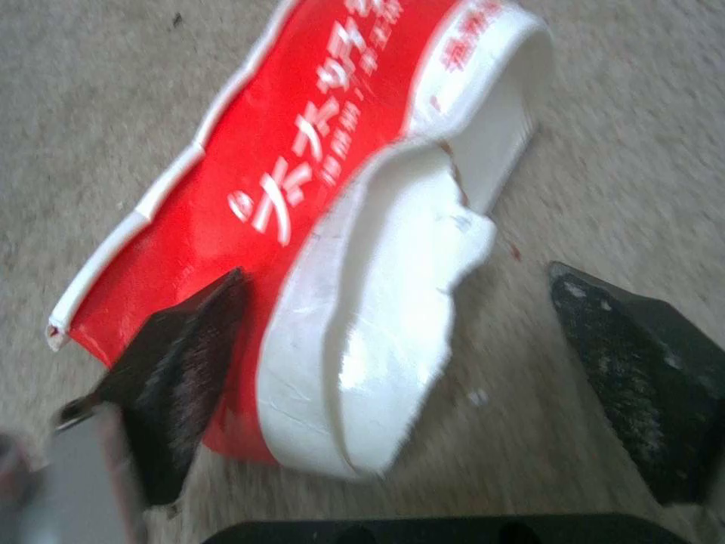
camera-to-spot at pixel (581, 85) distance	16.0 centimeters.
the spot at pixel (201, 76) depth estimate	19.3 centimeters.
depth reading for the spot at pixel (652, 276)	13.1 centimeters.
